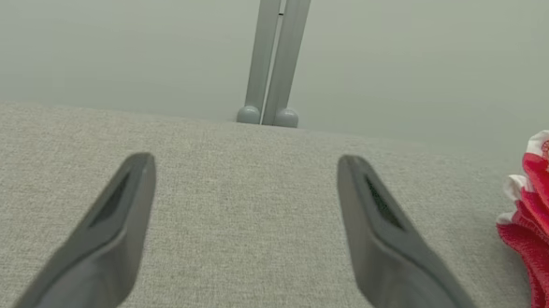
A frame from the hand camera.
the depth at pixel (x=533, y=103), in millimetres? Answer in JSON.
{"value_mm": 880}
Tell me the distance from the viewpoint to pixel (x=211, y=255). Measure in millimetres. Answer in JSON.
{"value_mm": 277}
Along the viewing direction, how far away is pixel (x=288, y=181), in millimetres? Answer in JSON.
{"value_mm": 365}
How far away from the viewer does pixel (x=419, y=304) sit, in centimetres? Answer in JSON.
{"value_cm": 7.2}
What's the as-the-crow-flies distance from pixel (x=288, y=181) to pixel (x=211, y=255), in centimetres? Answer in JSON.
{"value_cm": 10.8}
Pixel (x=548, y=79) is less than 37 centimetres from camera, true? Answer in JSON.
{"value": false}
